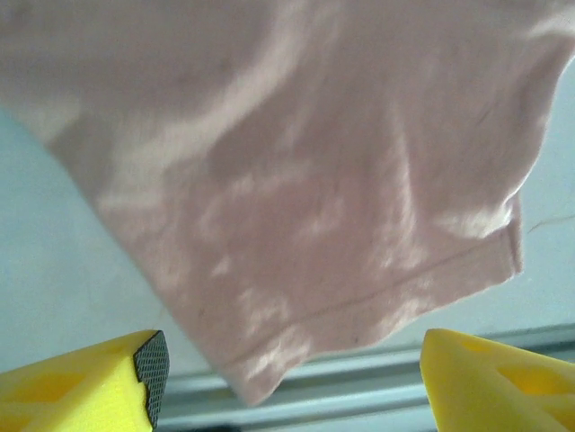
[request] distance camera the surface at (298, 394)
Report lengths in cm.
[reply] 19.2
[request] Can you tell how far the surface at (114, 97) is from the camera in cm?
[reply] 12.8
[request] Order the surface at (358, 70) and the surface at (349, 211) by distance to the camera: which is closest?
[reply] surface at (358, 70)
